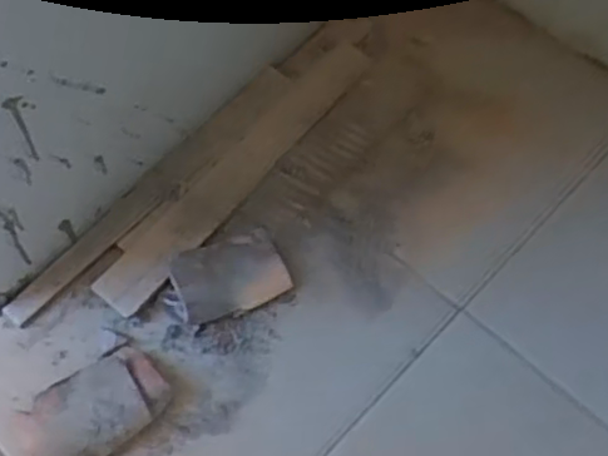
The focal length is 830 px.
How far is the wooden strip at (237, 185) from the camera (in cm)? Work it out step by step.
Edge pixels: (356, 47), (108, 304)
Physical span ≈ 27.6 cm
Span in pixels = √((356 - 108)² + (304 - 47)²) = 357 px
Distance from the camera = focal length · physical span / span in pixels = 830 · 27.6 / 357 = 64.2 cm
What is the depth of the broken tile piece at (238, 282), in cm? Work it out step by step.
Edge pixels: (176, 294), (282, 260)
Physical span ≈ 8.1 cm
Span in pixels = √((282 - 176)² + (294 - 260)²) = 111 px
Distance from the camera = focal length · physical span / span in pixels = 830 · 8.1 / 111 = 60.6 cm
